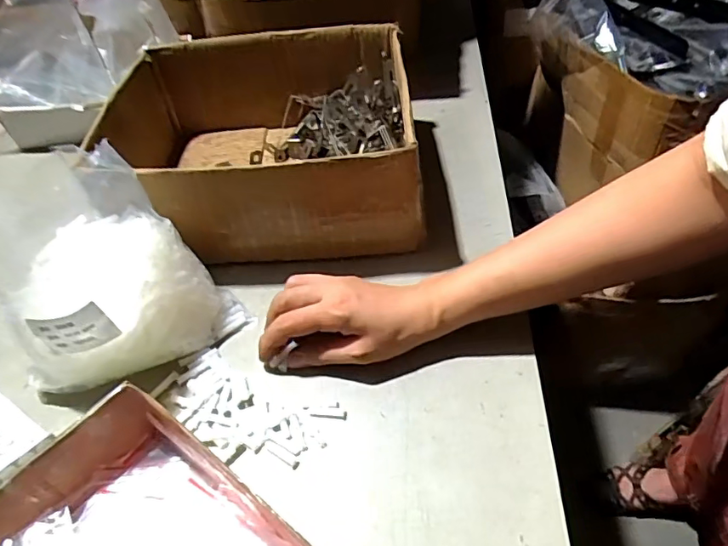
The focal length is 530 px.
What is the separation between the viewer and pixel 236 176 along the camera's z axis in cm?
45.8

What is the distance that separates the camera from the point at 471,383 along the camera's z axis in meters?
0.434

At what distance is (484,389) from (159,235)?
30.1cm

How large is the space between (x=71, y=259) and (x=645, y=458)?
3.723 ft

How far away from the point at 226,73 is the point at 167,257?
0.311m

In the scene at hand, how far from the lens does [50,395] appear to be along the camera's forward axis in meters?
0.455

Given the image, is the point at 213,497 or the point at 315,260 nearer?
the point at 213,497

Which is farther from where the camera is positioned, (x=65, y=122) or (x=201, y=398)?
(x=65, y=122)

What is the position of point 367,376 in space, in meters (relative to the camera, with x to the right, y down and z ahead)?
(0.003, 0.087, 0.444)

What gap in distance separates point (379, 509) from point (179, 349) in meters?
0.216

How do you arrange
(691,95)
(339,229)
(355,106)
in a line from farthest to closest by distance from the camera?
(691,95) → (355,106) → (339,229)

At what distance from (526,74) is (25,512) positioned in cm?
133.1

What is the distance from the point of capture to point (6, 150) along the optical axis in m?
0.725

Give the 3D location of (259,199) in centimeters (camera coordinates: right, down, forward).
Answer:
(-9.4, -6.7, 47.9)

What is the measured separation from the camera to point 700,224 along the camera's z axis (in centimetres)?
35.0

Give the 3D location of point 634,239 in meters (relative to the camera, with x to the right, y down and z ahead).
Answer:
(0.189, -0.023, 0.369)

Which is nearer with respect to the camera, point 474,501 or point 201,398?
point 474,501

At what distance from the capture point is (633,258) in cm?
37.5

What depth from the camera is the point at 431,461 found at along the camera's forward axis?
1.294 ft

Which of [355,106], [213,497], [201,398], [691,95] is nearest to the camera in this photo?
[213,497]

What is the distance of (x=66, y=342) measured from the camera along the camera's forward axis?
1.316 feet

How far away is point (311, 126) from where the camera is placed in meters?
0.650

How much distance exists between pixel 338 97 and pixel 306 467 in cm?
44.4
